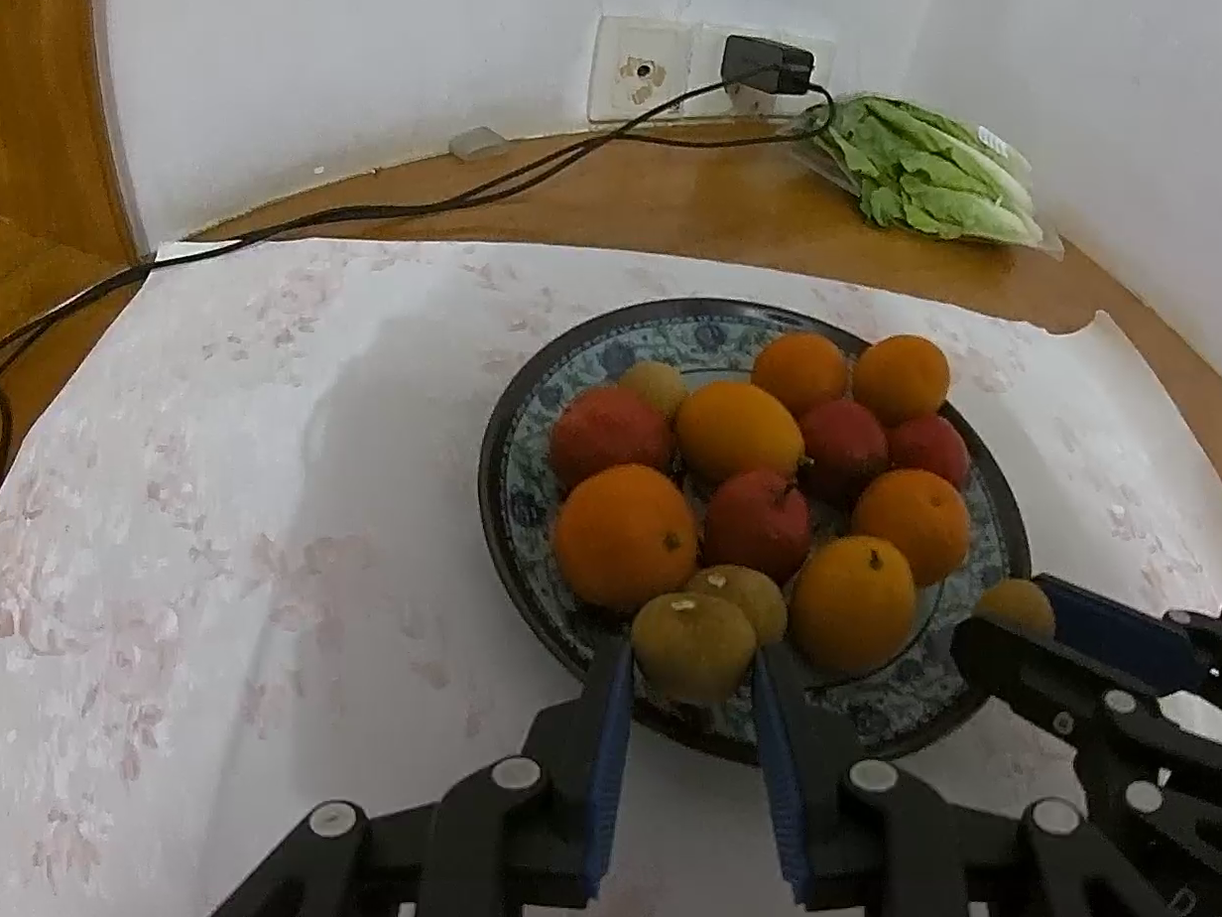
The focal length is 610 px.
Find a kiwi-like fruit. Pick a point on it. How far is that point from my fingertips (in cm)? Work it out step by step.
Where the fingertips would meet: pixel (684, 661), depth ≈ 13.1 cm
Kiwi-like fruit: pixel (691, 641), depth ≈ 11.4 cm
Ahead = object depth - fingertip depth = 11.4 - 13.1 = -1.7 cm
Right of the fingertips ≈ 0.1 cm
Down from the fingertips ≈ -0.8 cm
Straight-line distance = √(ahead² + right² + down²) = √((-1.7)² + 0.1² + (-0.8)²) = 1.9 cm
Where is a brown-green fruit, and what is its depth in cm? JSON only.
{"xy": [653, 381], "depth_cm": 18.5}
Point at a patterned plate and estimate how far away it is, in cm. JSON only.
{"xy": [912, 700], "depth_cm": 14.9}
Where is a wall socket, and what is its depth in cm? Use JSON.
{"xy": [648, 59], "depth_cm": 37.5}
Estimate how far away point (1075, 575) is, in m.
0.202
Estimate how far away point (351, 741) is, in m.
0.124
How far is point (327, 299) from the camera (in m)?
0.224
